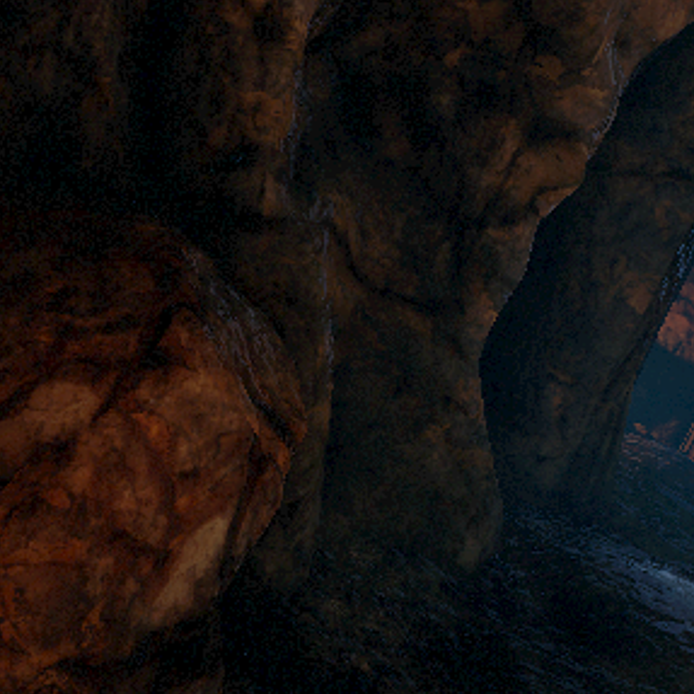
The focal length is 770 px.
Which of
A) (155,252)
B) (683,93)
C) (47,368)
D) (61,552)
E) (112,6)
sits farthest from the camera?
(683,93)

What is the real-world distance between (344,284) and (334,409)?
2.44 ft

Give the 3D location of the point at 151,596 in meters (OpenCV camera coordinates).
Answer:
(-0.54, 0.68, 2.05)

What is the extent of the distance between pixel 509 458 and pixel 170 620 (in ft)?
17.3

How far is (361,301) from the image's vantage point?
15.6 ft

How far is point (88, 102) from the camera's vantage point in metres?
3.23

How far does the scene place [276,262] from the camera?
3.55 meters

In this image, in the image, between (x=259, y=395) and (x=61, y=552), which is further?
(x=259, y=395)

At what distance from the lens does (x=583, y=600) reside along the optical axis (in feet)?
16.6

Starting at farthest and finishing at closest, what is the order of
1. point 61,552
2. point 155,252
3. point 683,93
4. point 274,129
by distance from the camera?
point 683,93 → point 274,129 → point 155,252 → point 61,552

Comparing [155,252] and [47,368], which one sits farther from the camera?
[155,252]

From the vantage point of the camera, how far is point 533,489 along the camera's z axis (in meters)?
7.13

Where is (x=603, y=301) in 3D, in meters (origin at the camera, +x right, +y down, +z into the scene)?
(2.13, -0.39, 6.86)

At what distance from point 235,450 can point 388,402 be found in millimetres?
2634

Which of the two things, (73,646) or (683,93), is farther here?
(683,93)

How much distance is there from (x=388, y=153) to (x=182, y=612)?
3421mm

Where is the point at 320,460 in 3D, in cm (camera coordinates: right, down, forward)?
(-13, 52, 352)

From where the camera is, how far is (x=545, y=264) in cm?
713

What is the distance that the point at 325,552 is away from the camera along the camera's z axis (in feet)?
13.2

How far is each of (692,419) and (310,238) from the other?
13.9 metres

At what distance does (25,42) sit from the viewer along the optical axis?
3125 mm

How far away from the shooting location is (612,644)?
4.61 metres

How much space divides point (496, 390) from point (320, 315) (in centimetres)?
377
